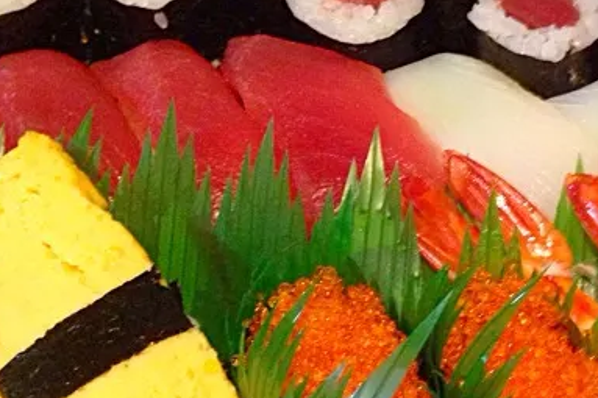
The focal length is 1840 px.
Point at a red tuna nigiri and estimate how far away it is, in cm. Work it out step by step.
Location: (325, 114)
Opposite edges: (225, 50), (437, 184)
Size in the image = sqrt((437 - 225)^2 + (184 - 50)^2) = 251 px
Actual size ≈ 4.2 cm
Distance = focal length * actual size / size in the image = 1840 * 4.2 / 251 = 30.8 cm
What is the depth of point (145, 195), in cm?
27.4
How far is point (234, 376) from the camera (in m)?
0.26
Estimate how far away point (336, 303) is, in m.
0.26
